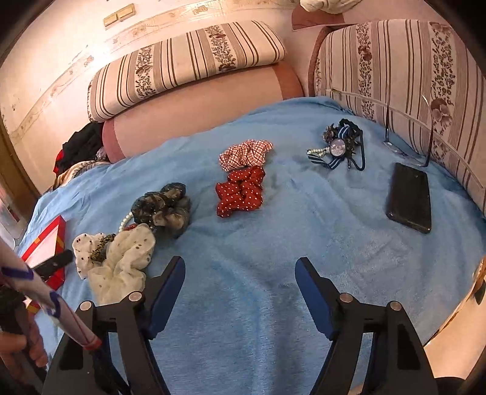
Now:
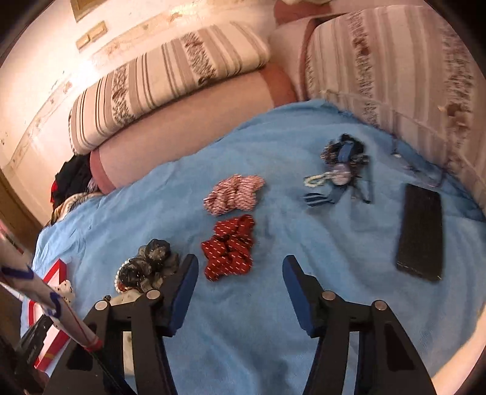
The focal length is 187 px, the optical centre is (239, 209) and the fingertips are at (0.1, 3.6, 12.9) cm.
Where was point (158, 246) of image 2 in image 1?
[174, 186]
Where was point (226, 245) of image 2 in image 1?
[240, 186]
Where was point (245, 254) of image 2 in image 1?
[257, 192]
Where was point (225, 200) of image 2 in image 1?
[239, 156]
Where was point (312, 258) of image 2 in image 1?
[315, 201]
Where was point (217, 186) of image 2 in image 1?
[232, 146]
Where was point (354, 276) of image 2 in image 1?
[353, 215]
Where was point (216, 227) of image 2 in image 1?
[230, 174]
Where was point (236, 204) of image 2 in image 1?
[249, 160]
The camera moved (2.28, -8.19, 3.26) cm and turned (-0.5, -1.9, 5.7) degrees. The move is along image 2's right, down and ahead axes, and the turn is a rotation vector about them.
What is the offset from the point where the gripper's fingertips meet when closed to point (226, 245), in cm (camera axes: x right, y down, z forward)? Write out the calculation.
Match in image 1: (240, 186)
Lens distortion: small
With the camera's turn undone = (240, 186) rotated by (0.5, 1.9, -5.7) degrees = (244, 184)
Parallax in y = 184 - 245 = -61 px
Pixels from centre = 184 - 209 = -25 px
Depth = (focal length * move down - pixels from centre * move ahead) / parallax = (187 * (-8.19) - (-25) * 3.26) / (-61) = (-1531.53 - (-81.5)) / (-61) = -1450.03 / (-61) = 23.8 cm
Right of the camera = (x - centre x) * depth / focal length = (226 - 239) * 23.8 / 187 = -1.7 cm
Down from the camera = (y - centre y) * depth / focal length = (245 - 209) * 23.8 / 187 = 4.6 cm
Offset = (right, down, depth) - fingertips = (-1.7, 4.6, 23.8) - (0.1, 3.6, 12.9) = (-1.8, 1.0, 10.9) cm
Would the fingertips close on that exact spot? no
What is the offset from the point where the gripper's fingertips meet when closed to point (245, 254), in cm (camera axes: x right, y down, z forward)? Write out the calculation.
Match in image 1: (257, 192)
Lens distortion: small
With the camera's turn undone = (257, 192) rotated by (0.5, 1.9, -5.7) degrees = (261, 188)
Parallax in y = 188 - 254 = -66 px
Pixels from centre = 188 - 209 = -21 px
Depth = (focal length * move down - pixels from centre * move ahead) / parallax = (187 * (-8.19) - (-21) * 3.26) / (-66) = (-1531.53 - (-68.46)) / (-66) = -1463.07 / (-66) = 22.2 cm
Right of the camera = (x - centre x) * depth / focal length = (245 - 239) * 22.2 / 187 = 0.7 cm
Down from the camera = (y - centre y) * depth / focal length = (254 - 209) * 22.2 / 187 = 5.3 cm
Offset = (right, down, depth) - fingertips = (0.7, 5.3, 22.2) - (0.1, 3.6, 12.9) = (0.6, 1.7, 9.3) cm
Would the fingertips close on that exact spot? no
